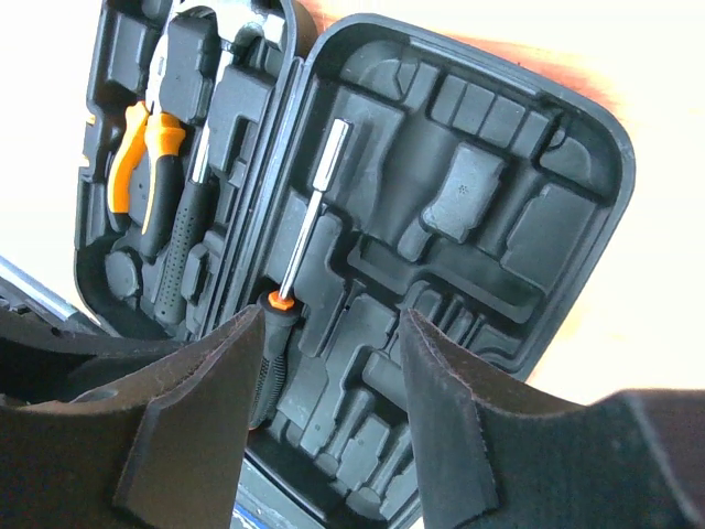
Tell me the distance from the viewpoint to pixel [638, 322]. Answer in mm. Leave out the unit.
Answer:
174
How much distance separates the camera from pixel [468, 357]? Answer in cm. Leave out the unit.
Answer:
9.8
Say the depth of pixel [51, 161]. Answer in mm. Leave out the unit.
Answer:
363
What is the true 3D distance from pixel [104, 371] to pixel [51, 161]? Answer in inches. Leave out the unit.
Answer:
10.4
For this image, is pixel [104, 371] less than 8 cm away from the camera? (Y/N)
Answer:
N.
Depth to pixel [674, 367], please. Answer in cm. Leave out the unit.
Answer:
17.1
